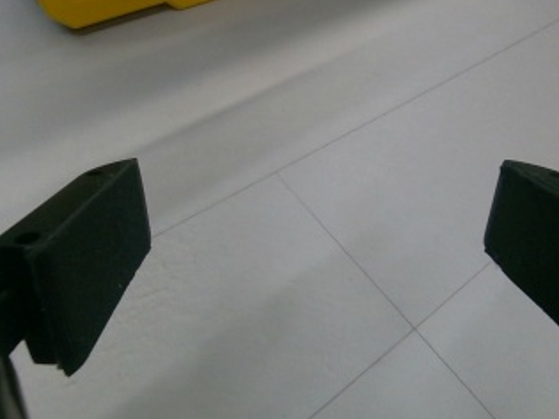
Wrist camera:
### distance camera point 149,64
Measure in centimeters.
22.8 centimeters.

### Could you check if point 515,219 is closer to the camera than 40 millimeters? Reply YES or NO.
NO.

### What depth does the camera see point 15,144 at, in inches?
7.5 inches.

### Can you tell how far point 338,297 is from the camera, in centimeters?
15.2 centimeters.

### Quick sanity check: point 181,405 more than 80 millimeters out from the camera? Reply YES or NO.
YES.

